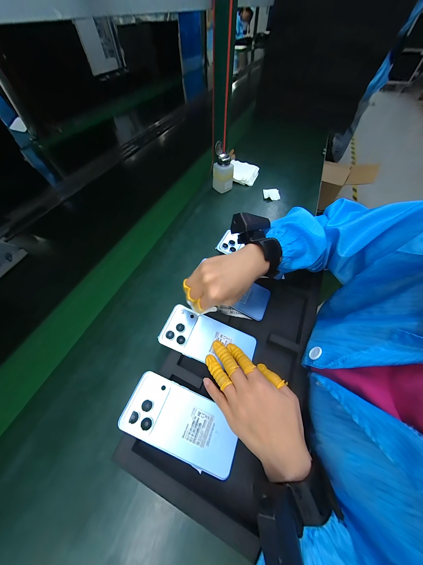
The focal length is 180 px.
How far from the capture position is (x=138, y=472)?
0.759 feet

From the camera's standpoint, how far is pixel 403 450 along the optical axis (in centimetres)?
14.4

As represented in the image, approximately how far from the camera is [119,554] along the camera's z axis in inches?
8.57

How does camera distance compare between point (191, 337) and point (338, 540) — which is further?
point (191, 337)

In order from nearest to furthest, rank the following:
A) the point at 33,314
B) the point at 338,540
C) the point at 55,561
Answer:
1. the point at 338,540
2. the point at 55,561
3. the point at 33,314

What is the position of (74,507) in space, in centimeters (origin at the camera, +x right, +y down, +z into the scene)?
(-17.7, 29.1, 23.5)

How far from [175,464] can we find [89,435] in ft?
0.47

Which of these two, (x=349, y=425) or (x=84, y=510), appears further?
(x=84, y=510)

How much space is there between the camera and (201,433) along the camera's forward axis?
25.6 cm

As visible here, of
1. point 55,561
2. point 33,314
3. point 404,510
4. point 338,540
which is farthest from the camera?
point 33,314

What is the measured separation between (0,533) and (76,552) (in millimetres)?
102

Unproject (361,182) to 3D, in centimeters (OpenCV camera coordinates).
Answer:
(101.8, -67.5, 123.3)

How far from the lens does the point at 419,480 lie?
13.3 cm

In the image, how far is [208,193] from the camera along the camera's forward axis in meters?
0.63

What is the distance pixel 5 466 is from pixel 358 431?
46.0cm

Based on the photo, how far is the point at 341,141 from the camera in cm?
140.3

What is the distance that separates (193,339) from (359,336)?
234mm

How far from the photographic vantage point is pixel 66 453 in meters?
0.27

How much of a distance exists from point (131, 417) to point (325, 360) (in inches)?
10.70

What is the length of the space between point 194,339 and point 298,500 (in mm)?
214

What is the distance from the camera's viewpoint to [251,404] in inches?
9.12

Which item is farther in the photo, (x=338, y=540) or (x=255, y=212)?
(x=255, y=212)

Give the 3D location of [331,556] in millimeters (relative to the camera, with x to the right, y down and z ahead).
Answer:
(107, 244, 162)
